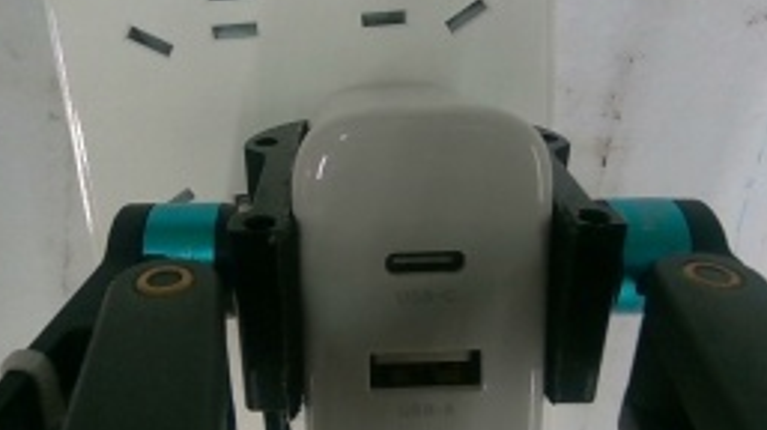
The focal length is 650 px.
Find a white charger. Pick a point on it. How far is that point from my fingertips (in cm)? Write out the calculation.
Where the fingertips would meet: pixel (399, 252), depth ≈ 11.2 cm
White charger: pixel (422, 186), depth ≈ 8.3 cm
Ahead = object depth - fingertip depth = 8.3 - 11.2 = -2.9 cm
Right of the fingertips ≈ 0.1 cm
Down from the fingertips ≈ -1.0 cm
Straight-line distance = sqrt(ahead^2 + right^2 + down^2) = sqrt((-2.9)^2 + 0.1^2 + (-1.0)^2) = 3.1 cm
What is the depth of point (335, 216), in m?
0.08
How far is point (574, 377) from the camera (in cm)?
8.9
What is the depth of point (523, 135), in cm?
8.4
